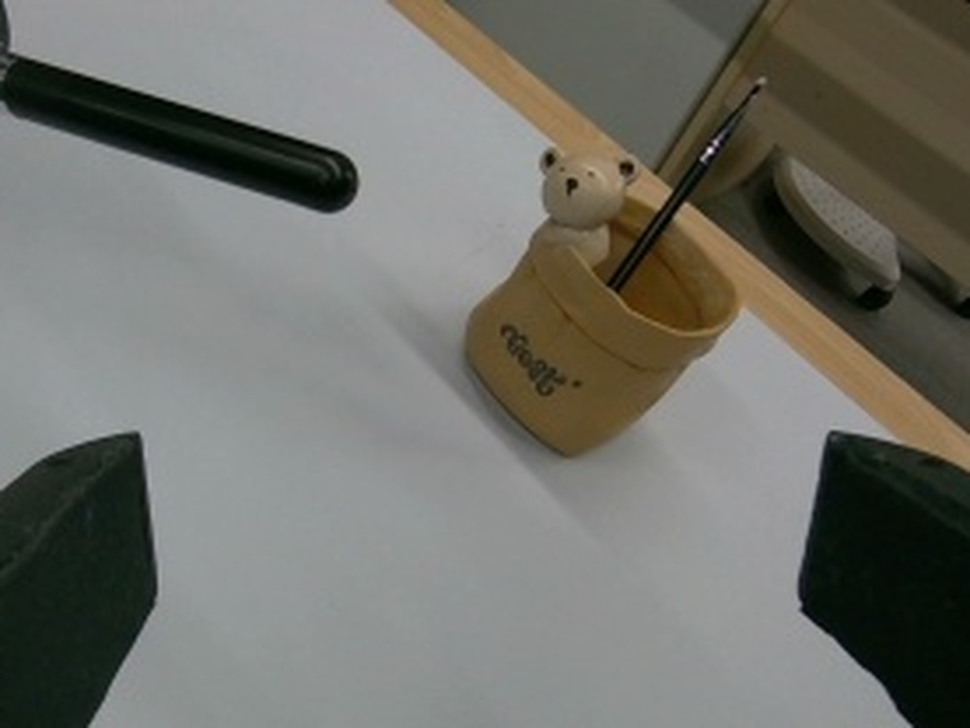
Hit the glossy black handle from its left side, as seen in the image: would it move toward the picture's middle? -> yes
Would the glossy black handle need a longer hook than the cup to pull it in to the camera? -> no
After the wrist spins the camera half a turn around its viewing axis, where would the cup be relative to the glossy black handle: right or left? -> left
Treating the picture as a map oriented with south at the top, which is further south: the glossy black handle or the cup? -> the glossy black handle
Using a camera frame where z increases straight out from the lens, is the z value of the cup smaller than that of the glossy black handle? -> no
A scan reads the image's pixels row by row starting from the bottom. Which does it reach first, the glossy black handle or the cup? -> the cup
